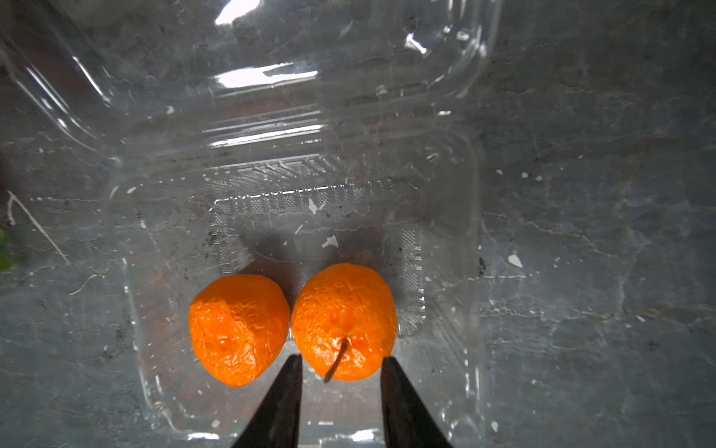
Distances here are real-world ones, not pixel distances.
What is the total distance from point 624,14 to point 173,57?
248 mm

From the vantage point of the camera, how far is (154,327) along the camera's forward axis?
19.0 centimetres

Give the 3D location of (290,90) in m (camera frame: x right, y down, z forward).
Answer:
(-0.033, -0.075, 0.151)

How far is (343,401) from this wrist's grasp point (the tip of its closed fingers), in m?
0.105

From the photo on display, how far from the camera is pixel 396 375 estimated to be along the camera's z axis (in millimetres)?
82

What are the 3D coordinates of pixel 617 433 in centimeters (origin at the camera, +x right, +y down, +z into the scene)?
(16.9, 12.0, 15.5)

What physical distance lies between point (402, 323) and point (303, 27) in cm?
17.7

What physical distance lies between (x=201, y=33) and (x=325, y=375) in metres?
0.197

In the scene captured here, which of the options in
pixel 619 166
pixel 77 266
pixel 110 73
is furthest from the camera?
pixel 77 266

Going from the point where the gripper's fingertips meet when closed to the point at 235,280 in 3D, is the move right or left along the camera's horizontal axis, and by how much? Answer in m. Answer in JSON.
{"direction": "left", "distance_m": 0.065}

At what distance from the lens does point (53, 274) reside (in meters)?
0.196

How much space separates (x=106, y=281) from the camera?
0.624 ft

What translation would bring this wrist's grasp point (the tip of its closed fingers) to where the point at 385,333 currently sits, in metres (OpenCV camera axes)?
(0.020, 0.000, 0.031)

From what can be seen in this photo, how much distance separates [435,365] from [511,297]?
0.063 m

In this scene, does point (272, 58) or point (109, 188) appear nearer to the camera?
point (272, 58)

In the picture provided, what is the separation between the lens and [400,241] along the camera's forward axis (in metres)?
0.155

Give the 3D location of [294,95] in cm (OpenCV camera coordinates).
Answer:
(-3.0, -7.3, 15.1)

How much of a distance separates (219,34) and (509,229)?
0.670 ft

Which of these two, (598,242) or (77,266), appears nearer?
(598,242)

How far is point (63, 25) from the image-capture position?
0.165 m

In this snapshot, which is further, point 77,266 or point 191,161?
point 77,266

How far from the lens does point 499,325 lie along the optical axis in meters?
0.155

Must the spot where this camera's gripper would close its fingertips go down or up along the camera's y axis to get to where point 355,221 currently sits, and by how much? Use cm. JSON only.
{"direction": "up", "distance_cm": 5.2}

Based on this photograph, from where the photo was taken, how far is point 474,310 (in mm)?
155

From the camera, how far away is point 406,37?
0.454 feet

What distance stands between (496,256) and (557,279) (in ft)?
0.119

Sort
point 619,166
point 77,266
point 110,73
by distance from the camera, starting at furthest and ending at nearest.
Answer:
point 77,266 → point 110,73 → point 619,166
